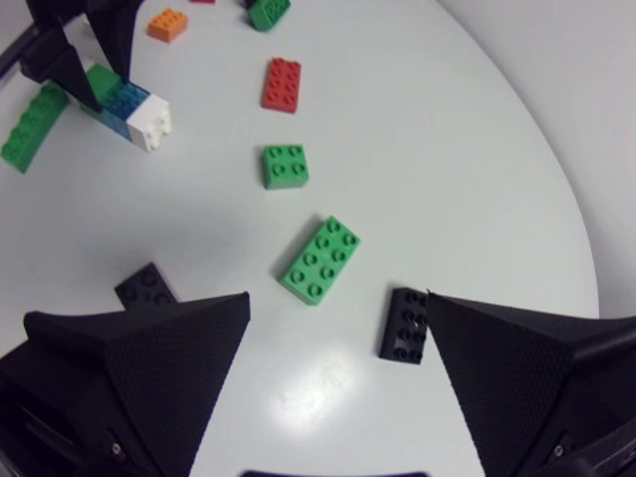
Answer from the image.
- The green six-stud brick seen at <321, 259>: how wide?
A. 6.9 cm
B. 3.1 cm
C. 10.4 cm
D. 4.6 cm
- B
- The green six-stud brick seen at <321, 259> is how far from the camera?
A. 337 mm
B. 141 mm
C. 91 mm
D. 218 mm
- D
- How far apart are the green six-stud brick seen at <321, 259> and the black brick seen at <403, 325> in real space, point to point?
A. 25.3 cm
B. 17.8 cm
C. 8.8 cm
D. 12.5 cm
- C
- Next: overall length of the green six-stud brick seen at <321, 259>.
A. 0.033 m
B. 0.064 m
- B
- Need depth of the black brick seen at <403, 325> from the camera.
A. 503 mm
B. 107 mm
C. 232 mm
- C
